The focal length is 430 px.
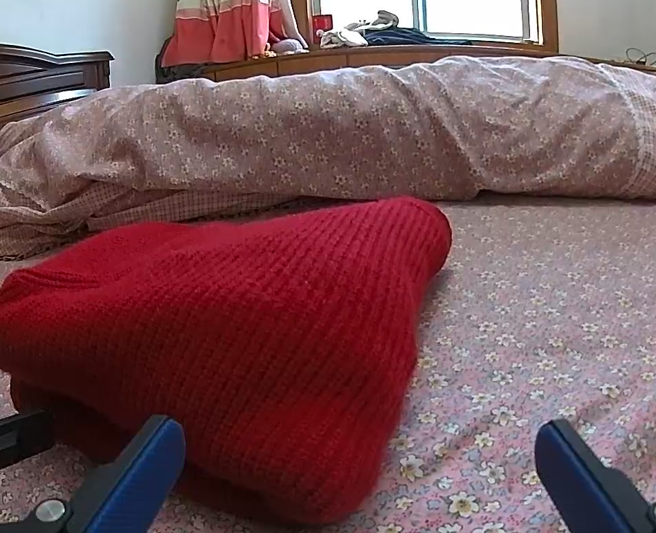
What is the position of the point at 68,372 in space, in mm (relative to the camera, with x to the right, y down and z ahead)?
(-109, 42, 149)

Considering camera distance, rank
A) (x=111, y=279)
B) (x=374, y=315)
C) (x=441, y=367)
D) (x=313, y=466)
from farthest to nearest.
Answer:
(x=441, y=367) → (x=111, y=279) → (x=374, y=315) → (x=313, y=466)

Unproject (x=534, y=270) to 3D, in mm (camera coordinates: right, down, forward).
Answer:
(165, 1, 313)

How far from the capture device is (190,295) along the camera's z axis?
15.1 centimetres

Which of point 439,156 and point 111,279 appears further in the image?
point 439,156

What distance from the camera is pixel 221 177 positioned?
0.461 m

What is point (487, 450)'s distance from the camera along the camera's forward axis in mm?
165

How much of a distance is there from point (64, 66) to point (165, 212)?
1668 millimetres

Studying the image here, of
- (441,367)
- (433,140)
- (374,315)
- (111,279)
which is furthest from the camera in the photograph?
(433,140)

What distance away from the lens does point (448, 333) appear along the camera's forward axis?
0.839ft

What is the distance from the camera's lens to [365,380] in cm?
14.1

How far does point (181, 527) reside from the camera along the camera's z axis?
0.142 metres

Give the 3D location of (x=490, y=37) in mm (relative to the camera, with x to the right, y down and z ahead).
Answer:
(934, -1385, 2127)

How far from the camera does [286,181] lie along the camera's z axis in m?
0.466

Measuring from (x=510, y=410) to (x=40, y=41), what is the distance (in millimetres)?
2106

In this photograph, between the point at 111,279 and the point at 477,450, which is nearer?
the point at 477,450

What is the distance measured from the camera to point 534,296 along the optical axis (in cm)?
27.8

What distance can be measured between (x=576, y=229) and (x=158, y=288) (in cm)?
38.9

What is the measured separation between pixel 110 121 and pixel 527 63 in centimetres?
59.5

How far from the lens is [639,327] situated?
224mm

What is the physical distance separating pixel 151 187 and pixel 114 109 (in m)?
0.165

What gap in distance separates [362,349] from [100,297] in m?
0.110
